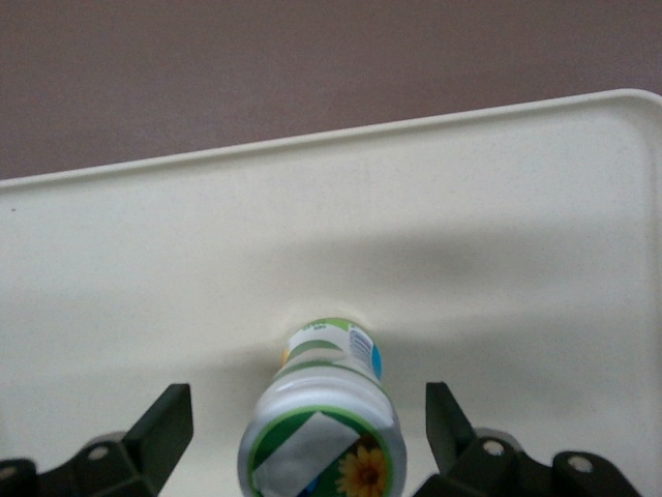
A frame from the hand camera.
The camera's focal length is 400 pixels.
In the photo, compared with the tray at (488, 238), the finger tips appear lower.
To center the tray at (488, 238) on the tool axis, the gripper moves 9 centimetres right and 5 centimetres up.
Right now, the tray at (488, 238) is 11 centimetres from the gripper tips.
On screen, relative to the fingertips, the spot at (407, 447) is lower.
